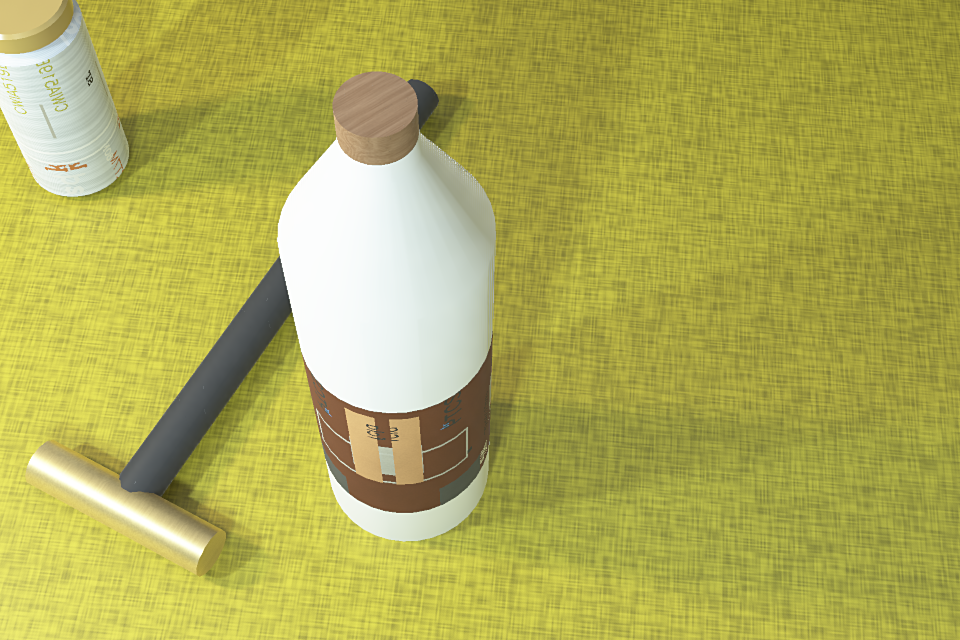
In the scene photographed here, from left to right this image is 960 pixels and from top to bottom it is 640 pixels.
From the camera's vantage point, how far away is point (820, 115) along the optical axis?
86.4cm

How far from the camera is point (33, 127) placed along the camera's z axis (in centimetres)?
76.2

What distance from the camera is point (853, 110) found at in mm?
867

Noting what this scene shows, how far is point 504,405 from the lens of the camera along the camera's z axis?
75.6 centimetres

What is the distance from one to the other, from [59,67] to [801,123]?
18.05 inches

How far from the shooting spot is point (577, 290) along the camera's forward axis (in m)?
0.795

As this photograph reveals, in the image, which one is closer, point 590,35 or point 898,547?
point 898,547

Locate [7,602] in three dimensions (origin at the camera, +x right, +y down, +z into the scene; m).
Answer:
(-0.247, 0.148, 0.696)

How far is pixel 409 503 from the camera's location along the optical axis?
0.669 m

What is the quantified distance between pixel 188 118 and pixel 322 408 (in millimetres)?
321

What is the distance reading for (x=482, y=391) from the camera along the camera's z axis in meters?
0.617

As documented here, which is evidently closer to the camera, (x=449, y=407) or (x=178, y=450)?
(x=449, y=407)

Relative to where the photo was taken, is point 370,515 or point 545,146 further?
point 545,146

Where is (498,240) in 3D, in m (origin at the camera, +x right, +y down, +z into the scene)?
(0.011, -0.049, 0.813)

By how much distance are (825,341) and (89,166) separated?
1.479 feet

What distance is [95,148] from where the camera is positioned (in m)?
0.793

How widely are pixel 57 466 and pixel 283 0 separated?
372 millimetres
